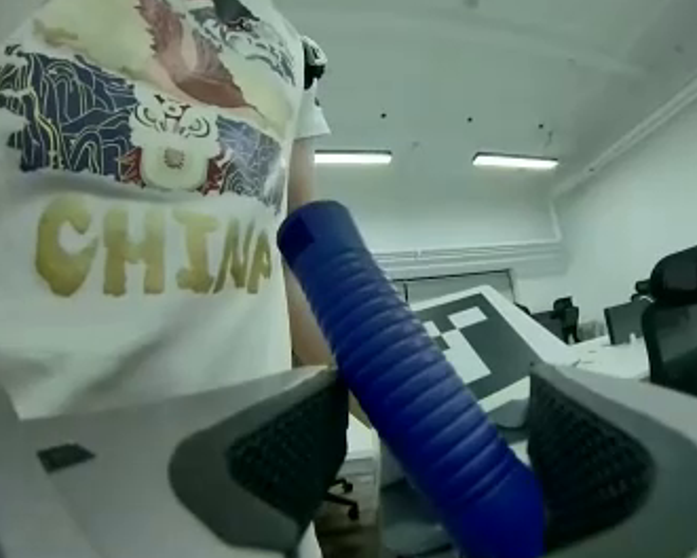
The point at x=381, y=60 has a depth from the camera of 2.82 m.
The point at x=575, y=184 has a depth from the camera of 4.23 m.
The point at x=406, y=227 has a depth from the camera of 4.91 m.
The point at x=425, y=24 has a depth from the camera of 2.32 m.
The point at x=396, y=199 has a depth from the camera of 4.94 m.
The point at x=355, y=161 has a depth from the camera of 3.72 m.
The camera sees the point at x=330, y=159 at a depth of 3.72 m.
